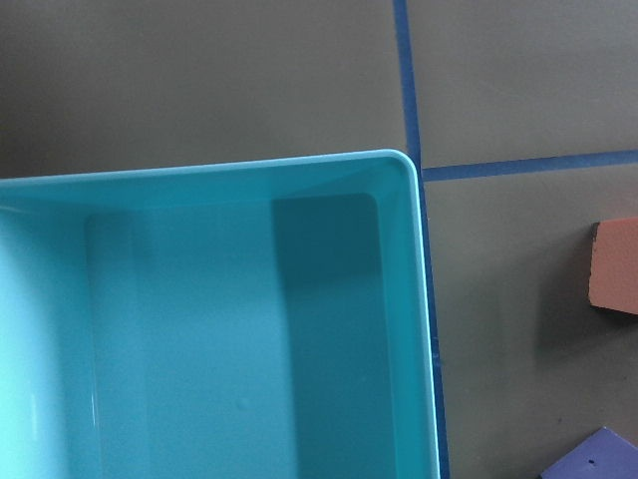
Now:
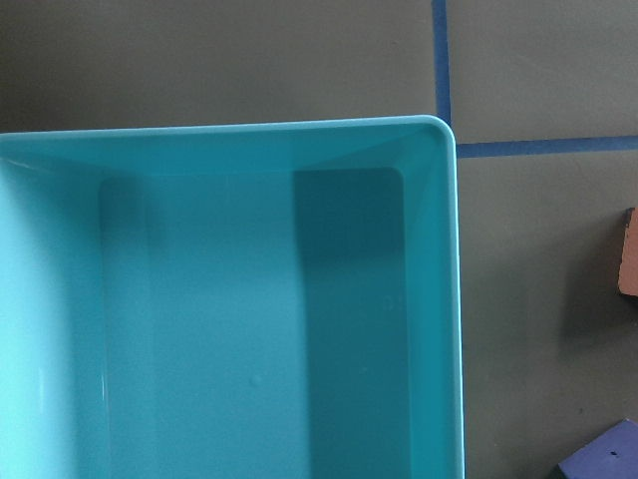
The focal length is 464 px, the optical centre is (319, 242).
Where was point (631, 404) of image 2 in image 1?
[608, 412]
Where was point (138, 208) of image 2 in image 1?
[124, 239]
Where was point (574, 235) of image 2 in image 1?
[544, 250]
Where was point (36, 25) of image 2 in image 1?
[23, 69]
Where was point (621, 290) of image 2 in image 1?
[592, 302]
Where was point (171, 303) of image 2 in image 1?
[159, 331]
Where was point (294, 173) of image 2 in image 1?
[273, 200]
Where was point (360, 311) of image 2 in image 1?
[341, 332]
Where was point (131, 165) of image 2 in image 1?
[115, 200]
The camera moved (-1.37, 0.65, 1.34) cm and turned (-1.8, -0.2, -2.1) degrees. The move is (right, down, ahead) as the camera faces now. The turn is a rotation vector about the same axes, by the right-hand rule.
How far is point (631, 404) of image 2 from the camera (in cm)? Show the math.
Same point in image 1: (608, 412)
Lens distortion: small
With the camera's turn undone = (608, 412) rotated by (1.8, 0.2, 2.1) degrees = (601, 406)
Shift in x = 601 - 631 = -30 px
Pixels from centre = 601 - 319 = 282 px
Depth = (focal length * move right - pixels from centre * move ahead) / shift = (464 * (-1.37) - 282 * 1.34) / (-30) = (-635.68 - 377.88) / (-30) = -1013.56 / (-30) = 33.8 cm
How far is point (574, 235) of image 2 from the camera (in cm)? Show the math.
Same point in image 1: (544, 250)
Lens distortion: small
With the camera's turn undone = (544, 250) rotated by (1.8, 0.2, 2.1) degrees = (546, 244)
Shift in x = 546 - 574 = -28 px
Pixels from centre = 546 - 319 = 227 px
Depth = (focal length * move right - pixels from centre * move ahead) / shift = (464 * (-1.37) - 227 * 1.34) / (-28) = (-635.68 - 304.18) / (-28) = -939.86 / (-28) = 33.6 cm
